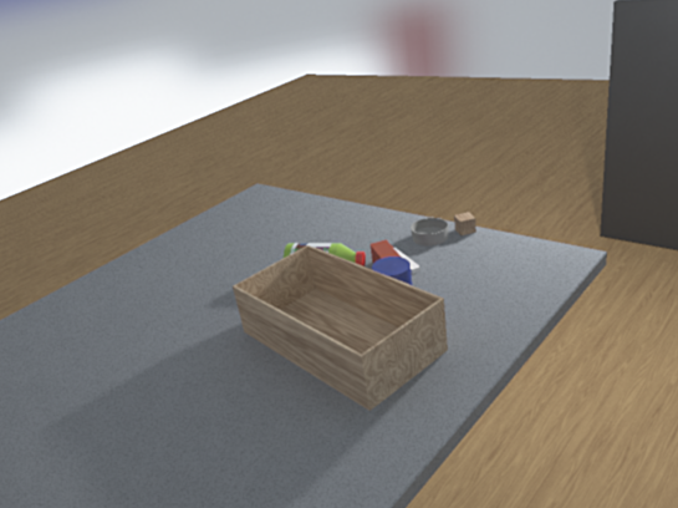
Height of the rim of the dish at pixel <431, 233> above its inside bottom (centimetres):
2.0
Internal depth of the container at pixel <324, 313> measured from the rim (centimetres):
9.1
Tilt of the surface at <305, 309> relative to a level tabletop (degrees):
0
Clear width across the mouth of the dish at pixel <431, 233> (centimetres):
7.3
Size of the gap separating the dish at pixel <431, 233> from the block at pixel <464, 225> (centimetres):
1.9
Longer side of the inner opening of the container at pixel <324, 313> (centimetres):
30.2
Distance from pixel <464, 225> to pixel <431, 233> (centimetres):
6.9
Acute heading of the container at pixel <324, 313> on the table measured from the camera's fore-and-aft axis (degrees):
39
